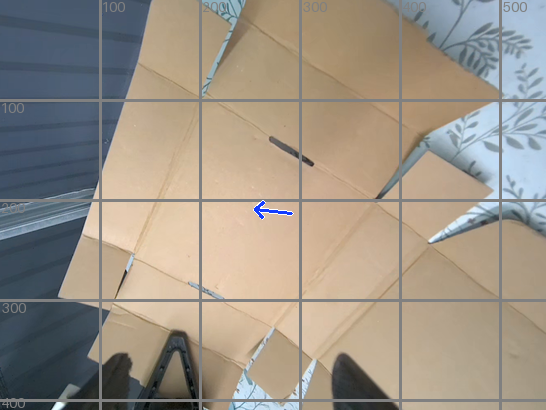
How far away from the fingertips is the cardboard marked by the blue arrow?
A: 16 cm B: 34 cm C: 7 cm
A
